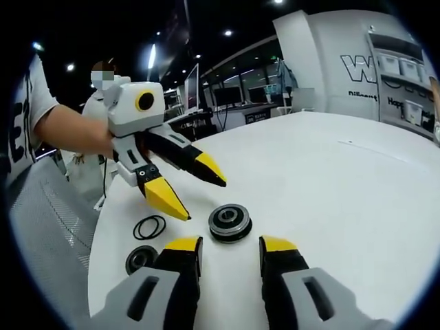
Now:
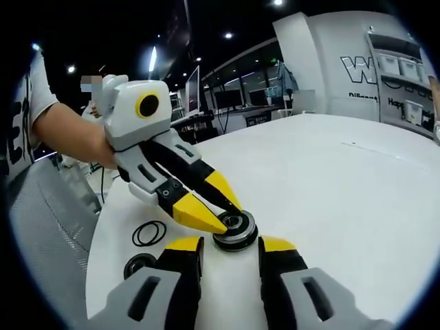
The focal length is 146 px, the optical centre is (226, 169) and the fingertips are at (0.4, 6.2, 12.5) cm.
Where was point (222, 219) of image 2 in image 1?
[218, 213]
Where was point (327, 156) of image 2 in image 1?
[323, 154]
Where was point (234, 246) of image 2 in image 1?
[229, 238]
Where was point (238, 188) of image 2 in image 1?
[234, 183]
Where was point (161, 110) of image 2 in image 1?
[156, 106]
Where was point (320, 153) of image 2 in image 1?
[316, 151]
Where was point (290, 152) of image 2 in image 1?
[287, 150]
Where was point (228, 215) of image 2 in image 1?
[224, 209]
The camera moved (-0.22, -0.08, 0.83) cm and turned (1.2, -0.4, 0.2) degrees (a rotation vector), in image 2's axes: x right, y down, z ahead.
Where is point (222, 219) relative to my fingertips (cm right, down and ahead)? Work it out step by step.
In image 1: (218, 213)
Lens distortion: small
Corrected for the turn = (218, 213) rotated by (-1.2, 0.4, -0.2) degrees = (219, 216)
Disparity in x = 219 - 222 = -3 px, too small to triangulate
Depth by eye ≈ 13.4 cm
Right of the camera ≈ -0.4 cm
Down from the camera ≈ 4.9 cm
From the fingertips = (right, down, depth) - fingertips = (-0.4, 4.9, 13.4) - (0.4, 6.2, 12.5) = (-0.8, -1.3, 0.9) cm
Would closing now pinch that exact spot? maybe
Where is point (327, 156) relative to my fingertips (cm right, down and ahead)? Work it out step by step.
In image 1: (323, 154)
Lens distortion: too large to triangulate
Depth by eye ≈ 24.4 cm
Right of the camera ≈ 20.6 cm
Down from the camera ≈ -2.6 cm
From the fingertips = (right, down, depth) - fingertips = (20.6, -2.6, 24.4) - (0.4, 6.2, 12.5) = (20.2, -8.8, 11.9) cm
Would closing now pinch that exact spot? no
